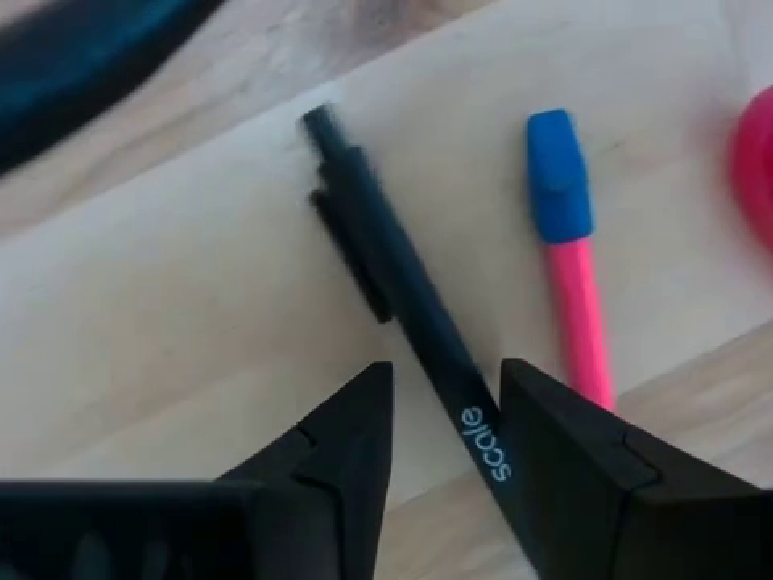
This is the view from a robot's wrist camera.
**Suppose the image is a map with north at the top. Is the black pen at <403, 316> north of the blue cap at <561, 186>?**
No

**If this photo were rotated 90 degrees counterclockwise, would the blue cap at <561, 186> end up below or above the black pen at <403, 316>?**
Above

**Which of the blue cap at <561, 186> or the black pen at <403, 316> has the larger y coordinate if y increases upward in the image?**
The blue cap

